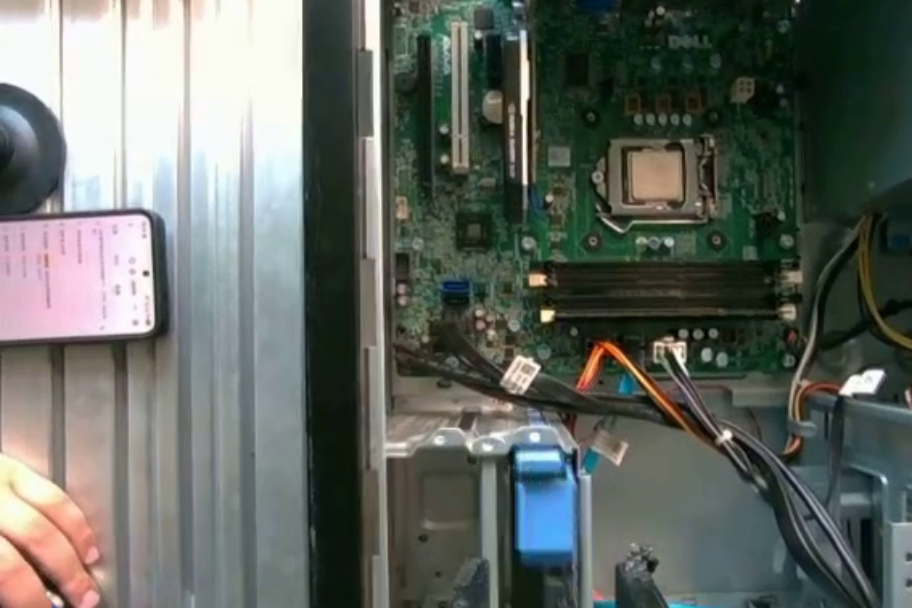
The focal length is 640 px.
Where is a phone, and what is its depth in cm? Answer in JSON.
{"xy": [84, 277], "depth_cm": 38.0}
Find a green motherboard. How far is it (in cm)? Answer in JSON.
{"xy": [666, 89], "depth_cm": 38.2}
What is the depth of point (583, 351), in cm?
37.9
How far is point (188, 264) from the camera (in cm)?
39.2
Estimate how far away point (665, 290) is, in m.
0.374
